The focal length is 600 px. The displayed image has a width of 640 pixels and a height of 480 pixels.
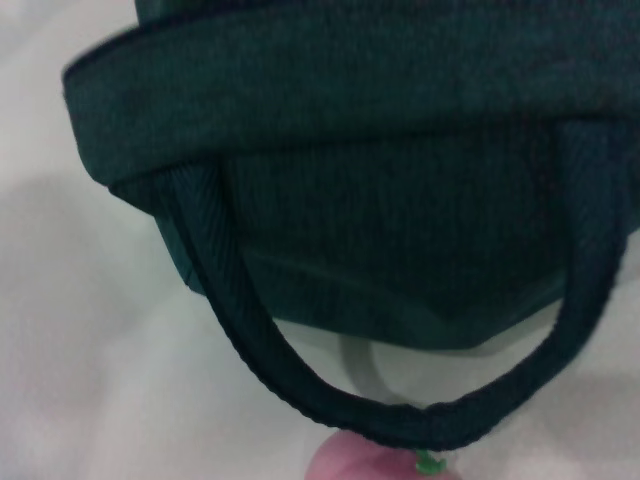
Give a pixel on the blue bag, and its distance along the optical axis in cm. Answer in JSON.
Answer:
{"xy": [380, 200], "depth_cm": 16.5}

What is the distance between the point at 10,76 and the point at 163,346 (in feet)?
0.785

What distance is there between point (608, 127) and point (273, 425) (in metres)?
0.229

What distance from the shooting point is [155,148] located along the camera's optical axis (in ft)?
0.558

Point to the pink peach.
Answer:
[374, 466]

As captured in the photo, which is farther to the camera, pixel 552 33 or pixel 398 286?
pixel 398 286

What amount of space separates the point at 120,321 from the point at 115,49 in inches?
7.93

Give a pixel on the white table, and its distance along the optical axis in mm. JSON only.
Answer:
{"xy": [80, 390], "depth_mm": 340}

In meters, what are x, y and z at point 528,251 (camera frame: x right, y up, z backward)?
(0.057, -0.003, -0.170)

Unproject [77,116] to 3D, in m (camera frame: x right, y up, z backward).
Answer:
(-0.078, 0.039, -0.191)

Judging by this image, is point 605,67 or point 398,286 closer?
point 605,67

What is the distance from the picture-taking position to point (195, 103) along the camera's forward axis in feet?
0.542

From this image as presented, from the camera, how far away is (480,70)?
144 mm

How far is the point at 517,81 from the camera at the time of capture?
14.3cm

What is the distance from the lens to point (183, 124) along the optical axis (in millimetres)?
166

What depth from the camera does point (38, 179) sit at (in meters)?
0.380

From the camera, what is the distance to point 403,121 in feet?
0.495

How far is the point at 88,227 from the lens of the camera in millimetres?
364

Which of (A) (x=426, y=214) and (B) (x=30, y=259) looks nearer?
(A) (x=426, y=214)

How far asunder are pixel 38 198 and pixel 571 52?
13.02 inches
